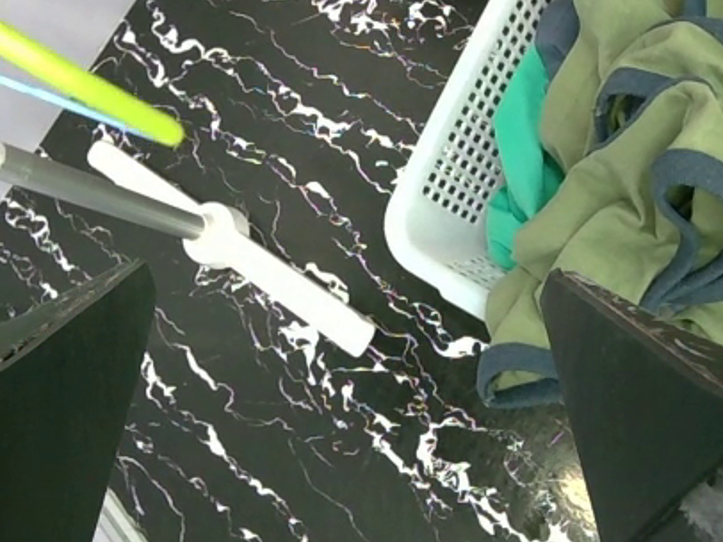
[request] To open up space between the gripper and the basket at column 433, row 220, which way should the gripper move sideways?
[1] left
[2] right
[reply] [1] left
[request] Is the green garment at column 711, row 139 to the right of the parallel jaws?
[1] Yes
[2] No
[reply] [1] Yes
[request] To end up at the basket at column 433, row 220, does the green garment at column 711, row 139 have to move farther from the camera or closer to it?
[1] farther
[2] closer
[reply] [1] farther
